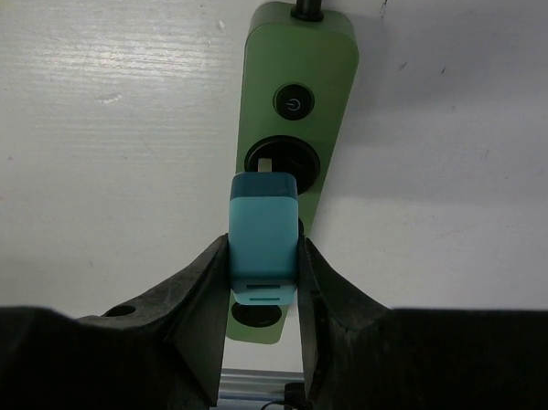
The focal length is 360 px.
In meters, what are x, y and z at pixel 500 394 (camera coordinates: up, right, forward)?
(-0.016, 0.019, 0.030)

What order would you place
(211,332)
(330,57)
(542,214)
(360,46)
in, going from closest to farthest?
(211,332) < (330,57) < (360,46) < (542,214)

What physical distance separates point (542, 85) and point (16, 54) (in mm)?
256

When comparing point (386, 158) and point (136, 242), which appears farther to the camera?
point (136, 242)

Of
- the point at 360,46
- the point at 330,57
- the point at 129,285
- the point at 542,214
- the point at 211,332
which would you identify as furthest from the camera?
the point at 129,285

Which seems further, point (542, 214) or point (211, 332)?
point (542, 214)

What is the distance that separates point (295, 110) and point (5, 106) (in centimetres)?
16.1

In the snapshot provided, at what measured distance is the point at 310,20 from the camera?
0.457 feet

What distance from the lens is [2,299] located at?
0.331m

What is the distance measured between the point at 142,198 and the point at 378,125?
6.04 inches

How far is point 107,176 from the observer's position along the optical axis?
224 mm

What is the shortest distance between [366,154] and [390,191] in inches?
1.27

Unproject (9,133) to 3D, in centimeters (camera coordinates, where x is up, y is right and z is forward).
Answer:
(4.1, -15.3, 20.6)

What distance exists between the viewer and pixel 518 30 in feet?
0.505

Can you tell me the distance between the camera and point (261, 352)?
1.238 feet

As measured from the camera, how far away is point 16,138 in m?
0.208

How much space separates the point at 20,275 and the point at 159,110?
0.220 meters

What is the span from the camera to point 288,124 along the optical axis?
160 millimetres

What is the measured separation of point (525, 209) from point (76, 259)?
1.062 ft

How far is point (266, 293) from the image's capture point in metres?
0.140

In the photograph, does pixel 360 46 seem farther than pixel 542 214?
No

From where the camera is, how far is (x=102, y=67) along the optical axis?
17.6 cm

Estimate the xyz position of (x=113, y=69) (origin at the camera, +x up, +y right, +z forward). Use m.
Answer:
(0.067, -0.079, 0.177)
